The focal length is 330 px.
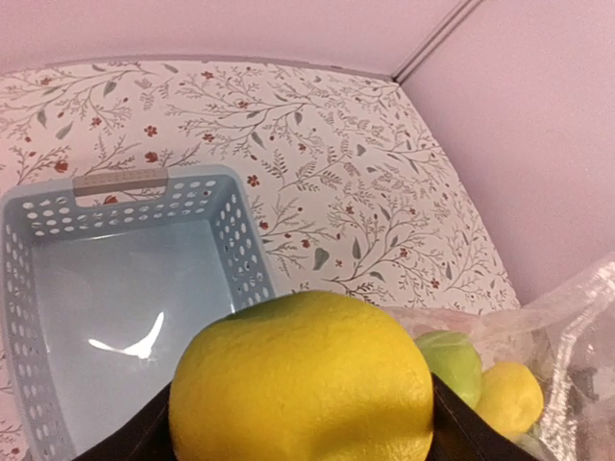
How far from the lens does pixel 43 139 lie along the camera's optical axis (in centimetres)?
28.1

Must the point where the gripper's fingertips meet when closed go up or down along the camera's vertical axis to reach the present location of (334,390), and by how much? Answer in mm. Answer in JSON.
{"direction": "up", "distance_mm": 18}

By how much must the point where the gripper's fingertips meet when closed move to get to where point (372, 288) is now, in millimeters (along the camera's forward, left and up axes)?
(322, -88, -29)

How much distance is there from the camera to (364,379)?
0.211 ft

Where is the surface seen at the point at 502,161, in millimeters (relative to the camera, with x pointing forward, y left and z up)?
(632, -441, 144)

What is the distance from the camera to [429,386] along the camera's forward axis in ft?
0.239

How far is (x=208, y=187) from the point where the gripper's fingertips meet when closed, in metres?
0.232

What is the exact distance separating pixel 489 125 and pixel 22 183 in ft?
2.721

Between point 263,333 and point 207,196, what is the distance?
0.827 feet

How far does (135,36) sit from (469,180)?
732mm

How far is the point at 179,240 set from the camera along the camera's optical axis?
1.041ft

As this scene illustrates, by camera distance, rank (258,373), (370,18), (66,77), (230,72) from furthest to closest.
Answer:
(370,18) → (230,72) → (66,77) → (258,373)

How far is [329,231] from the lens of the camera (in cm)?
42.0

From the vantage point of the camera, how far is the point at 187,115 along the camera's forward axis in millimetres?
394

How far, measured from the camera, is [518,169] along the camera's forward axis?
1.986 feet

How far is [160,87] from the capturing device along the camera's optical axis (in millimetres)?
391

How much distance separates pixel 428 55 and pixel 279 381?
0.851 meters

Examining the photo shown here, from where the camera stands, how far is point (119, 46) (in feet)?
1.220

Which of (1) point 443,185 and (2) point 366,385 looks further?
(1) point 443,185

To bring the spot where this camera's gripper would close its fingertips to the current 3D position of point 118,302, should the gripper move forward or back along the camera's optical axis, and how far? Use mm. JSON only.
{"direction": "forward", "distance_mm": 168}

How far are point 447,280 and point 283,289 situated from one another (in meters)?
0.295

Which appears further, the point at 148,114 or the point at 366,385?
the point at 148,114

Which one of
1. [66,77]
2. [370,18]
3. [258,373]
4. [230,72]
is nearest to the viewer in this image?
[258,373]

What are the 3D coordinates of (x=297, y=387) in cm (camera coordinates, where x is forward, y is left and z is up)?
(6.0, 0.1, -3.2)

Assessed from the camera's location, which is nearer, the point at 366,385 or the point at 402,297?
the point at 366,385

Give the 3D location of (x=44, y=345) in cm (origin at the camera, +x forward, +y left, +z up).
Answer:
(20.9, 22.5, -10.3)
